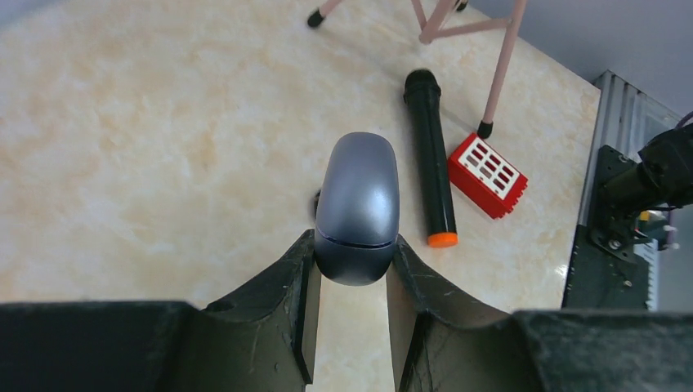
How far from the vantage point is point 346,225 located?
103mm

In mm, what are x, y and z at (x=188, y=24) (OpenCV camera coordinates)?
(-212, -221, 452)

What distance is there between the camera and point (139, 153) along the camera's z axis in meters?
0.363

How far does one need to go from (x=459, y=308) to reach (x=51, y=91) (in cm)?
46.5

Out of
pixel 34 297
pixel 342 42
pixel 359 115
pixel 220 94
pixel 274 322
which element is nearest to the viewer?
pixel 274 322

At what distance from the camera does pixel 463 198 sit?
45.6 cm

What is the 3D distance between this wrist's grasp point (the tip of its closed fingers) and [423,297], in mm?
71

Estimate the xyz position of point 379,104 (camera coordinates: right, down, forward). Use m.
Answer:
(0.038, -0.126, 0.486)

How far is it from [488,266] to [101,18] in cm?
55.2

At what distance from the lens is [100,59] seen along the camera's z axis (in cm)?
39.6

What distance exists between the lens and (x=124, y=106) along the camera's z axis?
14.97 inches

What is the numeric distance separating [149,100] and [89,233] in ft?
0.519

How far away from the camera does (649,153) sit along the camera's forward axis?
1.452 feet

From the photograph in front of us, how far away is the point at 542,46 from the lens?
70.6 centimetres

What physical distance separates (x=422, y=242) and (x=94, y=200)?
340 mm

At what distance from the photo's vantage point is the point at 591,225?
490mm

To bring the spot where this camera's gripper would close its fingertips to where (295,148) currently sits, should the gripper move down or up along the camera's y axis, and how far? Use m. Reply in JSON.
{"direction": "up", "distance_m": 0.076}

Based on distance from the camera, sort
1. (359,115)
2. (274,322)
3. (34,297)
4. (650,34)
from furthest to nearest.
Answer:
(650,34), (359,115), (34,297), (274,322)

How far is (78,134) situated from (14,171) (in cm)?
6.1

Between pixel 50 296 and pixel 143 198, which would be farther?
pixel 143 198

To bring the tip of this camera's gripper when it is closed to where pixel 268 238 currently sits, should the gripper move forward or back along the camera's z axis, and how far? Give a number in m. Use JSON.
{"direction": "forward", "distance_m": 0.214}

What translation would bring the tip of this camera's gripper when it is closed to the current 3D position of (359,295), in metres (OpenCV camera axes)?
(0.007, 0.083, 0.215)

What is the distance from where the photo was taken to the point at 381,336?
13.89 inches

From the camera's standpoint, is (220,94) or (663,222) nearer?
(220,94)

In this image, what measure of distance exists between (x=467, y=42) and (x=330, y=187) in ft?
1.953

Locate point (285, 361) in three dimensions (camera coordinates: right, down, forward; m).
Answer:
(-0.013, 0.031, 0.066)

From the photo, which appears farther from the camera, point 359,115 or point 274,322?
point 359,115
